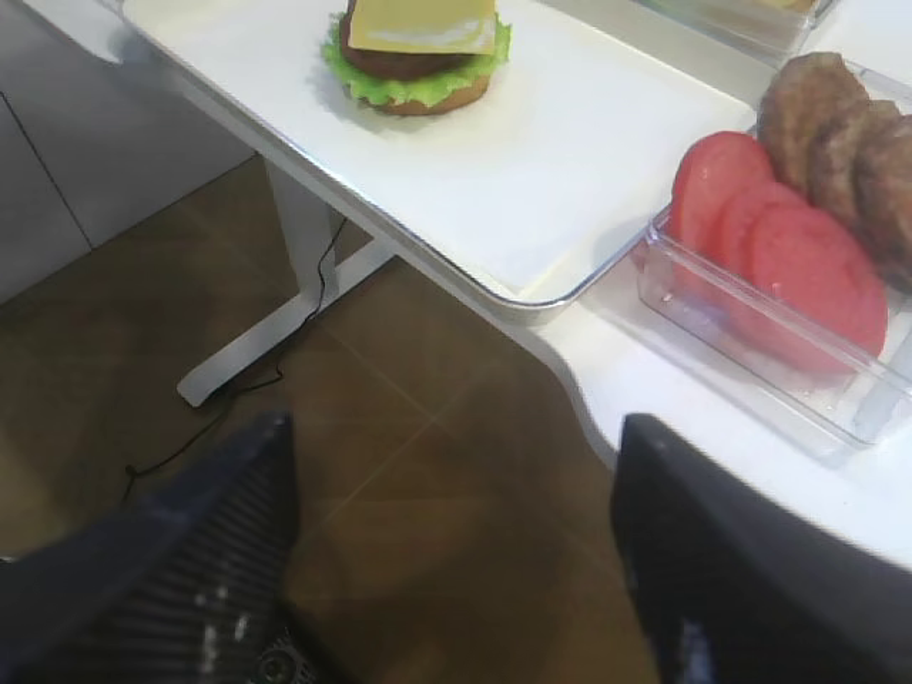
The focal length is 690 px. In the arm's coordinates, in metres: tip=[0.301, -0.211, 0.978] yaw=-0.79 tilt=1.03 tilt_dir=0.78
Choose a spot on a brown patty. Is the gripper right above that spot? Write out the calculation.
Brown patty: at (815, 84)
Spot straight below the gripper: (452, 661)
Offset right in the image ≈ 0.183 m
Offset up in the image ≈ 0.258 m
Image right, in the arm's axes = (cos(yaw), sin(yaw)) = (cos(-0.79), sin(-0.79)) = (0.704, -0.710)
Image up, in the arm's axes = (-sin(yaw), cos(yaw)) = (0.710, 0.704)
Move = offset right × image right + offset up × image up = 0.183 × (0.704, -0.710) + 0.258 × (0.710, 0.704) = (0.312, 0.052) m
Target = tip + move = (0.301, -0.211) + (0.312, 0.052) = (0.613, -0.159) m
Length of the move = √(0.312² + 0.052²) = 0.316 m
Lined up (within 0.02 m)? 0.316 ≥ 0.02, so no
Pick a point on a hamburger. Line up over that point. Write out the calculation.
Hamburger: at (406, 84)
Spot straight below the gripper: (452, 661)
Offset right in the image ≈ -0.028 m
Offset up in the image ≈ 0.302 m
Image right, in the arm's axes = (cos(yaw), sin(yaw)) = (cos(-0.79), sin(-0.79)) = (0.704, -0.710)
Image up, in the arm's axes = (-sin(yaw), cos(yaw)) = (0.710, 0.704)
Move = offset right × image right + offset up × image up = -0.028 × (0.704, -0.710) + 0.302 × (0.710, 0.704) = (0.195, 0.232) m
Target = tip + move = (0.301, -0.211) + (0.195, 0.232) = (0.496, 0.021) m
Length of the move = √(0.195² + 0.232²) = 0.303 m
Already lined up (within 0.02 m)? 0.303 ≥ 0.02, so no
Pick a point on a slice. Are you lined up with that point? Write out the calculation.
Slice: at (805, 262)
Spot straight below the gripper: (452, 661)
Offset right in the image ≈ 0.160 m
Offset up in the image ≈ 0.161 m
Image right, in the arm's axes = (cos(yaw), sin(yaw)) = (cos(-0.79), sin(-0.79)) = (0.704, -0.710)
Image up, in the arm's axes = (-sin(yaw), cos(yaw)) = (0.710, 0.704)
Move = offset right × image right + offset up × image up = 0.160 × (0.704, -0.710) + 0.161 × (0.710, 0.704) = (0.227, 0.000) m
Target = tip + move = (0.301, -0.211) + (0.227, 0.000) = (0.528, -0.211) m
Length of the move = √(0.227² + 0.000²) = 0.227 m
Lined up (within 0.02 m)? 0.227 ≥ 0.02, so no
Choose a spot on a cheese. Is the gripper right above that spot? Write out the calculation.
Cheese: at (419, 27)
Spot straight below the gripper: (452, 661)
Offset right in the image ≈ -0.020 m
Offset up in the image ≈ 0.320 m
Image right, in the arm's axes = (cos(yaw), sin(yaw)) = (cos(-0.79), sin(-0.79)) = (0.704, -0.710)
Image up, in the arm's axes = (-sin(yaw), cos(yaw)) = (0.710, 0.704)
Move = offset right × image right + offset up × image up = -0.020 × (0.704, -0.710) + 0.320 × (0.710, 0.704) = (0.213, 0.239) m
Target = tip + move = (0.301, -0.211) + (0.213, 0.239) = (0.514, 0.028) m
Length of the move = √(0.213² + 0.239²) = 0.320 m
Lined up (within 0.02 m)? 0.320 ≥ 0.02, so no
